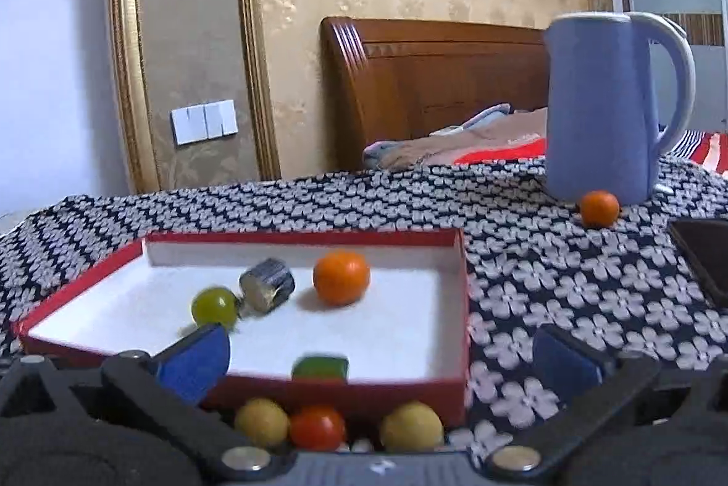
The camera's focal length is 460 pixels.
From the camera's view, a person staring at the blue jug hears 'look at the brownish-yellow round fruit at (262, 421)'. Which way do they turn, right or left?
Left
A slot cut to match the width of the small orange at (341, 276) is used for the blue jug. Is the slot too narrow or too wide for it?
Too narrow
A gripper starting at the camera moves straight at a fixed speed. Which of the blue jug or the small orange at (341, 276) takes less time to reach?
The small orange
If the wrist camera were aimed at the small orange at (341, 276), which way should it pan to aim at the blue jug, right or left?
Right
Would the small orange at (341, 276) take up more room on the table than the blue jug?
No
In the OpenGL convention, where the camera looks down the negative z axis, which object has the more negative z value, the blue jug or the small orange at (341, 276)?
The blue jug
